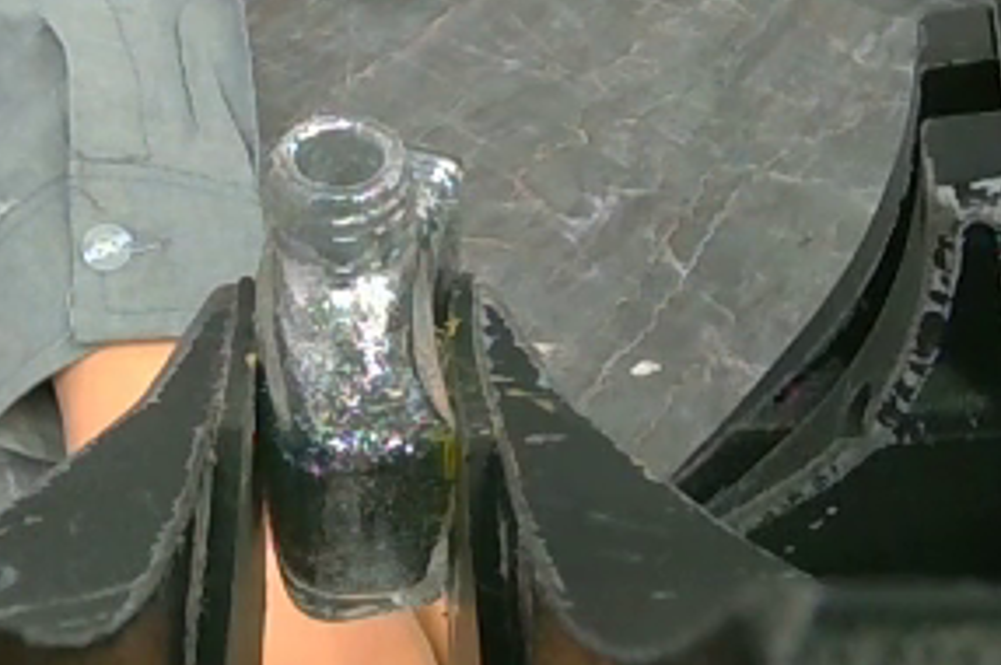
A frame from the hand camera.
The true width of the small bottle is 1.5 cm.
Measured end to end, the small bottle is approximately 4.4 cm.
